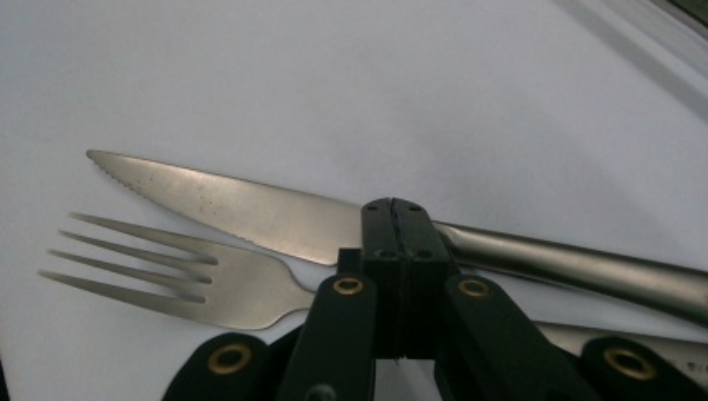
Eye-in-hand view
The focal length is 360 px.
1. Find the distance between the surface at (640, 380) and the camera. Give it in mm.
50
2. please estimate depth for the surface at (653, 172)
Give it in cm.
11.6
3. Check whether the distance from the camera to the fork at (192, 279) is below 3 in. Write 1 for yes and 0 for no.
0
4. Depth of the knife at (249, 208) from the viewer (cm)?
11.7
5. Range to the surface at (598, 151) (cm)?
12.0
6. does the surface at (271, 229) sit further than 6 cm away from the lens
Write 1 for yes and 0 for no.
1
